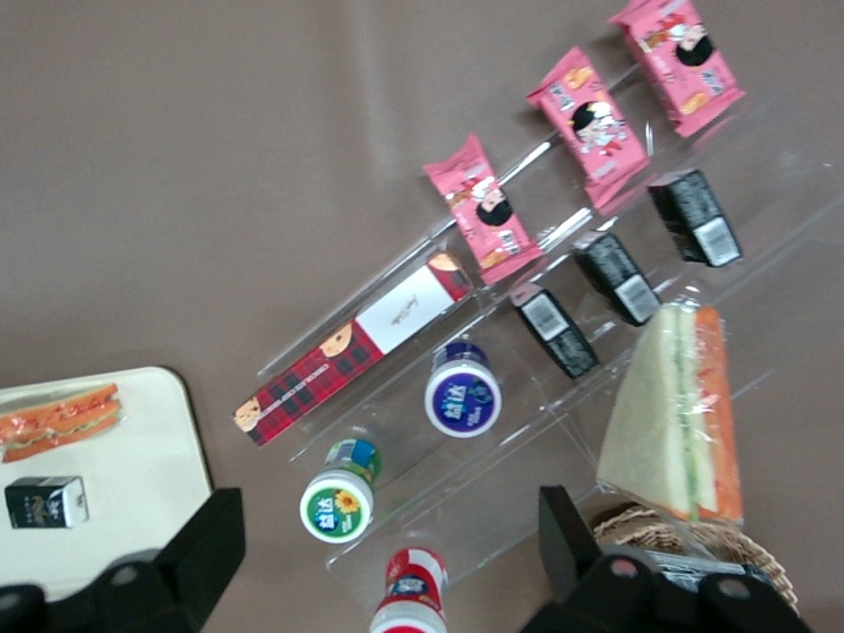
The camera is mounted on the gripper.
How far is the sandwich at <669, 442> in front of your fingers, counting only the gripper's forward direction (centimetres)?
Approximately 14.5 centimetres

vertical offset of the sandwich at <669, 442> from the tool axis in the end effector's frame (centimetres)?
Down: 4.1 centimetres

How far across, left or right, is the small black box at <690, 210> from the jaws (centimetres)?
Right: 19.5 centimetres

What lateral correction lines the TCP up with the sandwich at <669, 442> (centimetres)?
Right: 15.4 centimetres

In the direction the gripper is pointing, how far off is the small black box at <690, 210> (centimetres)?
Approximately 22.0 centimetres

